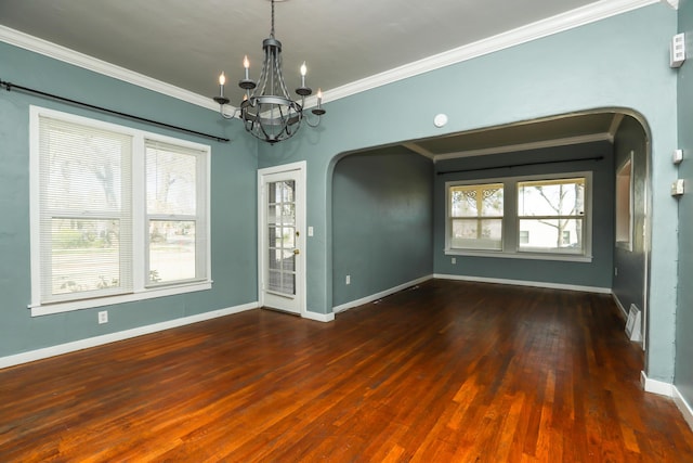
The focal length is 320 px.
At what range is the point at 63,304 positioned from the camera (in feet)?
9.83

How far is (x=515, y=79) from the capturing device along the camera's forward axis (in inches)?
107

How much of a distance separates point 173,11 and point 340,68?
1558mm

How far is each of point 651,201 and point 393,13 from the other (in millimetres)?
2361

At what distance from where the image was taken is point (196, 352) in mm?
3074

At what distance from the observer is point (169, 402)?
2.21 meters

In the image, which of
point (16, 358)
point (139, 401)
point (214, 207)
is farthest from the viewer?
point (214, 207)

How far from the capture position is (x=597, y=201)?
18.8ft

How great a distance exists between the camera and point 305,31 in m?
2.71

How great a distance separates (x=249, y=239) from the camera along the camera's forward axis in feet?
15.3

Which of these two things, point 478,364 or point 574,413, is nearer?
point 574,413

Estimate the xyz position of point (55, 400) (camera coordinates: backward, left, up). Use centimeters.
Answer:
(-223, 204, -119)

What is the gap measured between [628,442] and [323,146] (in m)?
3.68

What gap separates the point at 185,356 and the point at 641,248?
15.8ft

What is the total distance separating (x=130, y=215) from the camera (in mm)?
3461

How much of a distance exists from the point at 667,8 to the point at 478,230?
16.5ft

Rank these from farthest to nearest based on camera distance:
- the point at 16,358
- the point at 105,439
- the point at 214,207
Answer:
the point at 214,207, the point at 16,358, the point at 105,439

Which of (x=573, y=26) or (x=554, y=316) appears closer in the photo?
(x=573, y=26)

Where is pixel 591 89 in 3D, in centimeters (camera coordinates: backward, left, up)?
(-242, -187, 108)

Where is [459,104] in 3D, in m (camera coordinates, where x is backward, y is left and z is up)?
(-2.99, -1.07, 1.19)

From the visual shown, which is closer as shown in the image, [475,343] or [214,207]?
[475,343]

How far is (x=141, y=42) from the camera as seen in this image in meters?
2.86

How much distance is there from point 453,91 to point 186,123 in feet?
10.3
